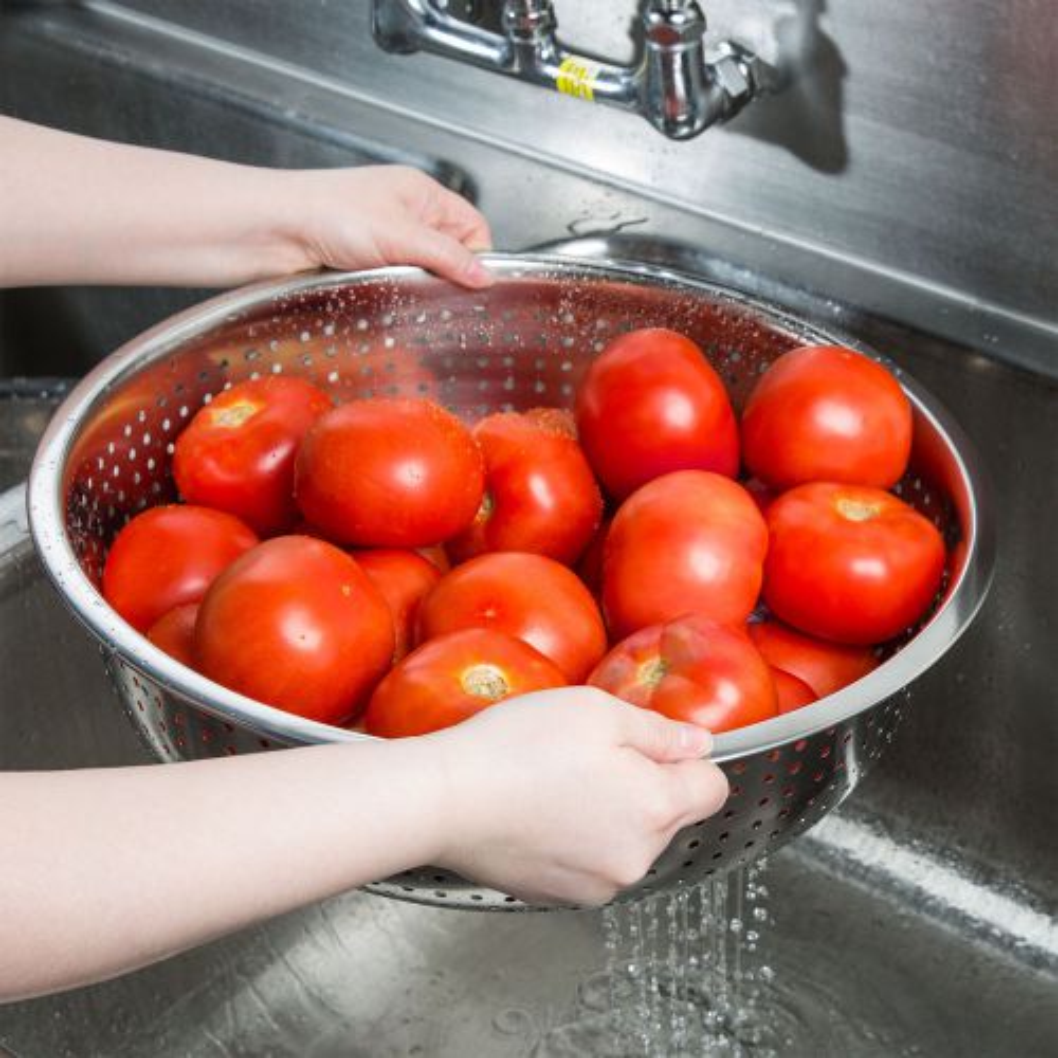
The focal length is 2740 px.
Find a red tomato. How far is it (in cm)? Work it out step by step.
Position in the image: (455, 682)
Endpoints: (367, 712), (540, 654)
Apparent span = √((540 - 367)² + (712 - 654)²) = 182 px
True span ≈ 7.1 cm
Distance = focal length × true span / apparent span = 2740 × 7.1 / 182 = 106.9 cm
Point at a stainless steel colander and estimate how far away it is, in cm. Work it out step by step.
Position in the image: (470, 381)
Endpoints: (56, 415), (978, 602)
Apparent span = √((978 - 56)² + (602 - 415)²) = 941 px
True span ≈ 41.9 cm
Distance = focal length × true span / apparent span = 2740 × 41.9 / 941 = 122.0 cm
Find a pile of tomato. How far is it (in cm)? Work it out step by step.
Position in the image: (540, 540)
Endpoints: (108, 566), (927, 521)
Apparent span = √((927 - 108)² + (566 - 521)²) = 820 px
True span ≈ 34.7 cm
Distance = focal length × true span / apparent span = 2740 × 34.7 / 820 = 115.9 cm
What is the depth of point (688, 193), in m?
1.508
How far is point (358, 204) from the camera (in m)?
1.270
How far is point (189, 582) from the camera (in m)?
1.163
